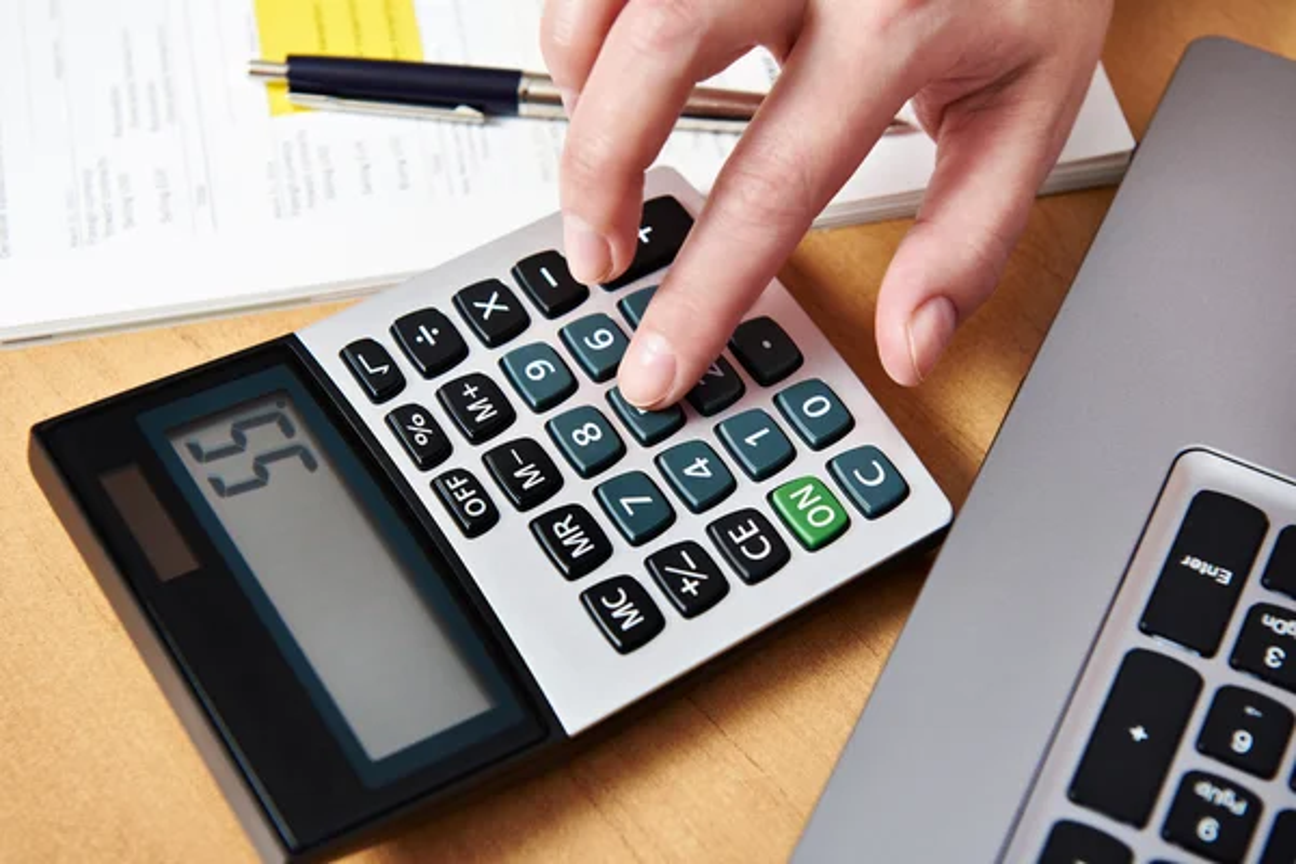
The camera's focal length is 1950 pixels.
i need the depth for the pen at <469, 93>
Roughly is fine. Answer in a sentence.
It's roughly 41 cm from the lens.
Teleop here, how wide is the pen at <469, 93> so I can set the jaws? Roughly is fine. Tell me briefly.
1 cm or so.
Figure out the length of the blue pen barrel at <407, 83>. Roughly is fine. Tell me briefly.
5 cm.
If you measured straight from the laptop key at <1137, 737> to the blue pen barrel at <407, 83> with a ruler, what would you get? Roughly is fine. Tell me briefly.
Roughly 21 cm in a straight line.
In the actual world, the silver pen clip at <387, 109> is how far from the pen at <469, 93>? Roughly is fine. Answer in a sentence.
That's roughly 2 cm.
